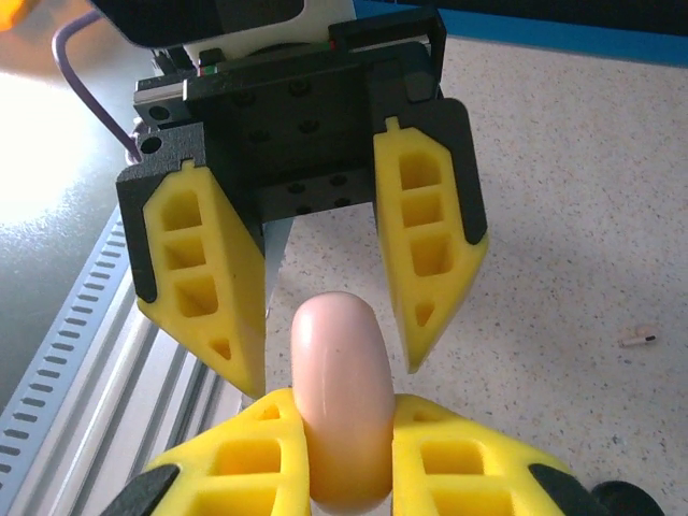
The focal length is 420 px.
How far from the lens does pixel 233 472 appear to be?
6.6 centimetres

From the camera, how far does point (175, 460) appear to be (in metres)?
0.064

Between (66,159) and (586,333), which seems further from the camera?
(66,159)

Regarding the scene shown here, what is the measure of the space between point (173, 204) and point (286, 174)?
48mm

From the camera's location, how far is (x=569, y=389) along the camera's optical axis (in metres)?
0.325

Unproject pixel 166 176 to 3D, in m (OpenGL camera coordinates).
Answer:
(-0.048, 0.023, -0.113)

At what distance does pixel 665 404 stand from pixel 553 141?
27.5cm

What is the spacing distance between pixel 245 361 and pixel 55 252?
14.30 inches

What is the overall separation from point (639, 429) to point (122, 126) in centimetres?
55.9

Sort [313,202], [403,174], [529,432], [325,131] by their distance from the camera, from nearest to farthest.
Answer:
[403,174]
[325,131]
[313,202]
[529,432]

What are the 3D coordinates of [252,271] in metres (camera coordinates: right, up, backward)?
(-0.029, -0.003, -0.131)

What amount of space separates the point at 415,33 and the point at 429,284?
0.076 meters

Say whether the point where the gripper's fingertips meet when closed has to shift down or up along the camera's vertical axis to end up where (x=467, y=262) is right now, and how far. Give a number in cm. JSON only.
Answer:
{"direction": "up", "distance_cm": 3.4}

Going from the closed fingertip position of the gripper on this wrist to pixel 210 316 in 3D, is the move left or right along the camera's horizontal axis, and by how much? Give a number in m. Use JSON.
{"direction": "left", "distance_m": 0.036}

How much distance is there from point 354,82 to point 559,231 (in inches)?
13.43

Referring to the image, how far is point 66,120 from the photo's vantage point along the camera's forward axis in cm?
46.0

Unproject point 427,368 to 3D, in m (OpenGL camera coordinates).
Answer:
(0.065, -0.084, -0.332)

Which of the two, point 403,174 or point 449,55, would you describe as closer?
point 403,174

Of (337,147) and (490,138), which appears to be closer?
(337,147)

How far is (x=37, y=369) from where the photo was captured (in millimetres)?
328

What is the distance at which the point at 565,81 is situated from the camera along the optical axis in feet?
1.641

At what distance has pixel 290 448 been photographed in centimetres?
6.9

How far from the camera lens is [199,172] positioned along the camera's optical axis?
0.113 metres

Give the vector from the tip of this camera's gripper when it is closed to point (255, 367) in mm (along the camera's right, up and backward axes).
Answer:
(-26, 6, -20)

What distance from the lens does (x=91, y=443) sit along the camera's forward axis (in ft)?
0.991

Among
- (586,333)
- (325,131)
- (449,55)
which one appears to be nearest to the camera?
(325,131)

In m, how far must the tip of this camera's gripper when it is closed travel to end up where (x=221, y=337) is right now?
0.040
